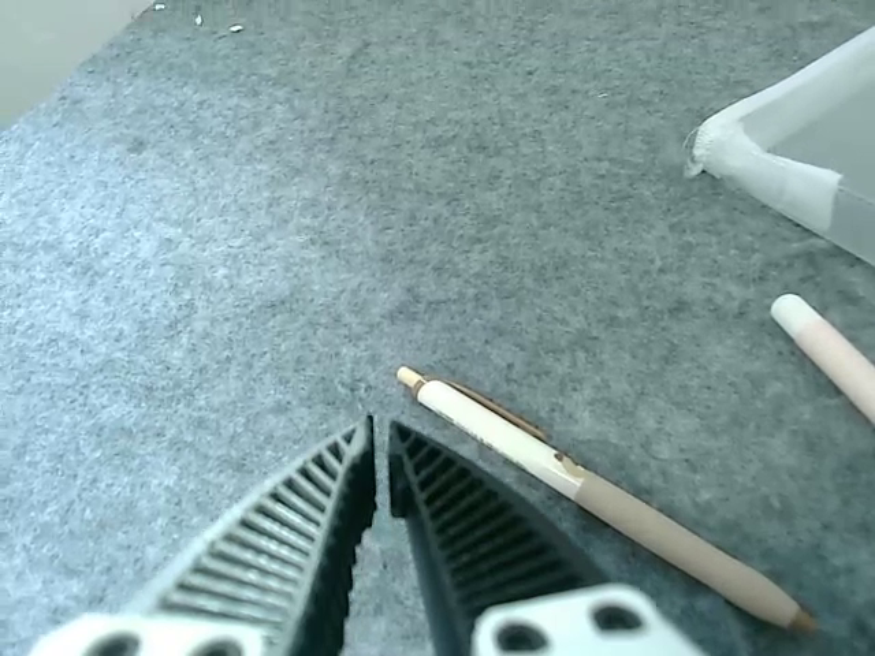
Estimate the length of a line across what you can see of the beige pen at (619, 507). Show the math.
True span: about 13.2 cm
Edges: (401, 367), (806, 627)
Apparent span = sqrt((806 - 401)^2 + (627 - 367)^2) = 481 px
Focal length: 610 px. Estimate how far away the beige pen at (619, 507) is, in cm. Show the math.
Depth = focal length * true span / apparent span = 610 * 13.2 / 481 = 16.7 cm
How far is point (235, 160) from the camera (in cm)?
29.4
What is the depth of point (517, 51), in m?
0.297
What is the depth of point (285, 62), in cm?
32.8
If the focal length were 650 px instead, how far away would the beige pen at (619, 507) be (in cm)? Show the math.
Depth = focal length * true span / apparent span = 650 * 13.2 / 481 = 17.8 cm
